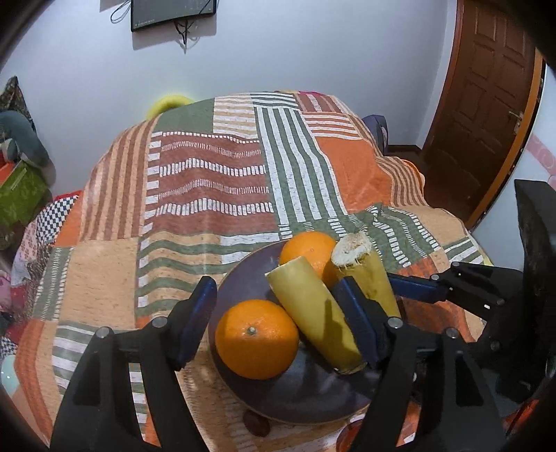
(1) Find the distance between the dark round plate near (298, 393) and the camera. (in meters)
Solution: ~0.142 meters
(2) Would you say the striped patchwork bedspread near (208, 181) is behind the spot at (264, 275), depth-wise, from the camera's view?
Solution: yes
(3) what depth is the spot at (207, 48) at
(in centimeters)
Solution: ~73.1 centimeters
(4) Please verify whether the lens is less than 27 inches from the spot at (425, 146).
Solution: no
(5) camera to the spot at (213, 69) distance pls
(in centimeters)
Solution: ~82.9 centimeters
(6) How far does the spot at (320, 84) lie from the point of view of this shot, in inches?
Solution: ~42.4 inches
